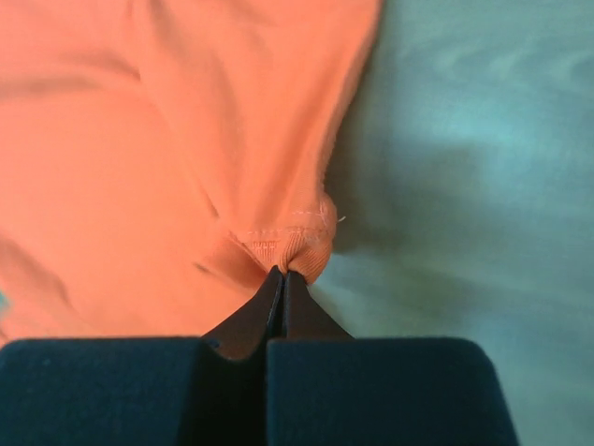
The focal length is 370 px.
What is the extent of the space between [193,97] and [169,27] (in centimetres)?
4.4

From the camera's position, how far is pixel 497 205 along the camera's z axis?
0.529 ft

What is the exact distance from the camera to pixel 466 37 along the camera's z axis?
15.8 cm

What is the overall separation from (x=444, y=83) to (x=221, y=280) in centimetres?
15.9

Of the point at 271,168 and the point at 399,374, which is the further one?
the point at 271,168

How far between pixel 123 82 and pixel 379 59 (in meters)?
0.167

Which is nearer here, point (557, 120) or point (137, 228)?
point (557, 120)

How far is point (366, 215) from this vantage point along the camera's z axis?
18.4 cm

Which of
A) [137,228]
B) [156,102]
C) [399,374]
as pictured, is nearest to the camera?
[399,374]

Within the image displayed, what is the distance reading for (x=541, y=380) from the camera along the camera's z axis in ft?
0.533

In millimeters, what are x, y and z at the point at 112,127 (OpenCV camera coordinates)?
(-126, -65, 252)

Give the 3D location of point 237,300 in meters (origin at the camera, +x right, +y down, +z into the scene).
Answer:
(-0.035, 0.046, 0.219)

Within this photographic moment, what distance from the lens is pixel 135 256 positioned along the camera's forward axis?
0.257 meters

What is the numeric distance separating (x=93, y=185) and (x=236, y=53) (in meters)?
0.146

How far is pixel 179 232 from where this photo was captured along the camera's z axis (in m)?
0.237

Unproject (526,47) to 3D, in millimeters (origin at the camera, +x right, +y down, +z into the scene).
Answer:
(94, -72, 150)

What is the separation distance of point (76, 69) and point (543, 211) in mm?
290

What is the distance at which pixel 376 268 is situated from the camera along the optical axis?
7.31 inches

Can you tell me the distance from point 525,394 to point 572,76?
0.139 meters

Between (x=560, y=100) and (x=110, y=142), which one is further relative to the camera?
(x=110, y=142)

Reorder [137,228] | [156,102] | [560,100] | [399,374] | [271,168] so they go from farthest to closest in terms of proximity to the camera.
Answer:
[137,228], [156,102], [271,168], [560,100], [399,374]

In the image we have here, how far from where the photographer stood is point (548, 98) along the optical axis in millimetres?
150

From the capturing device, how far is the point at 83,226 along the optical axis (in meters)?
0.275
